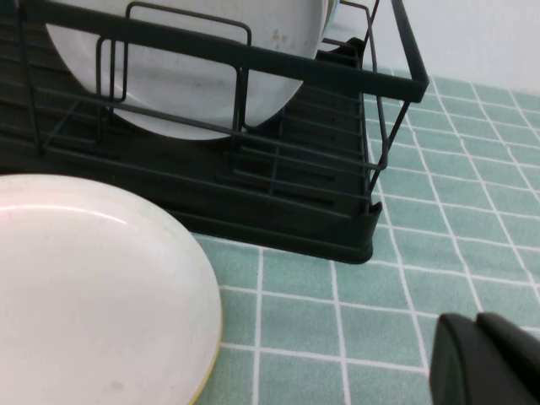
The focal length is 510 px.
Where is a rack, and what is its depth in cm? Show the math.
Pixel: (288, 183)
Endpoints: (214, 17), (214, 234)
Apparent size = 234 - 17 = 217 px
Physical size ≈ 14.4 cm
Depth = focal length × physical size / apparent size = 510 × 14.4 / 217 = 33.8 cm
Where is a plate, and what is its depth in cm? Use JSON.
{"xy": [111, 304], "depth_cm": 28.3}
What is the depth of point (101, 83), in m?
0.375
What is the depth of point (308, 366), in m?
0.281
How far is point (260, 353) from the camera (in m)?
0.282
